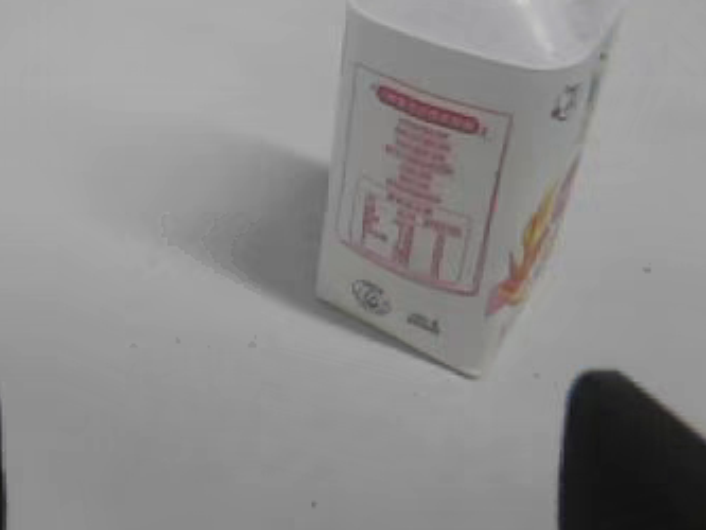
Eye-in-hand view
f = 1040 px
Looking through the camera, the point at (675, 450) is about 10 centimeters away.
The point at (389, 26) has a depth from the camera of 23 centimeters.
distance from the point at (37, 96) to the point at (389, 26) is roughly 15 centimeters
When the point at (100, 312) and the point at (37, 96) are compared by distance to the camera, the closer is the point at (100, 312).
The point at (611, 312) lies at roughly 30 centimeters from the camera.
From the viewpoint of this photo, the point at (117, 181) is 31 centimeters away.
